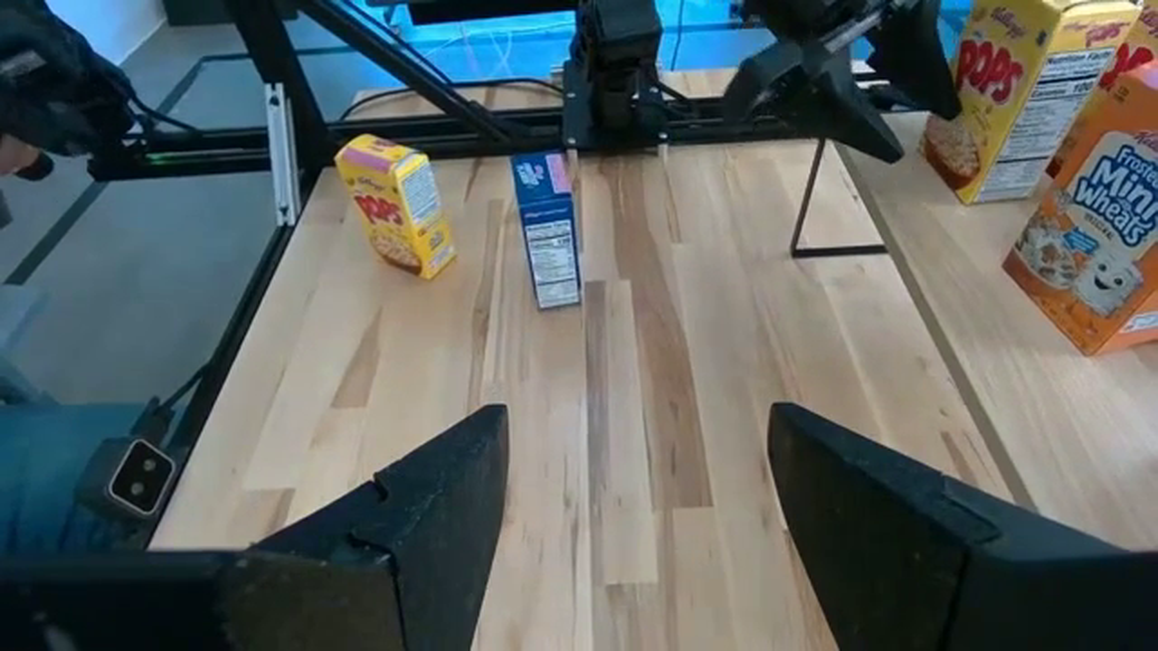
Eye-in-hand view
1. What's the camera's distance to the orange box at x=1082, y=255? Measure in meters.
Roughly 0.293 meters.
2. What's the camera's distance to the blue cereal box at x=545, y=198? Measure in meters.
Roughly 0.457 meters.
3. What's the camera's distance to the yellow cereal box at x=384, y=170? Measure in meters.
Roughly 0.490 meters.
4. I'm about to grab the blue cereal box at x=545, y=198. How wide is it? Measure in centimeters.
4.1 centimeters or so.
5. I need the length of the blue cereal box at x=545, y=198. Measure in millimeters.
My estimate is 135 millimeters.
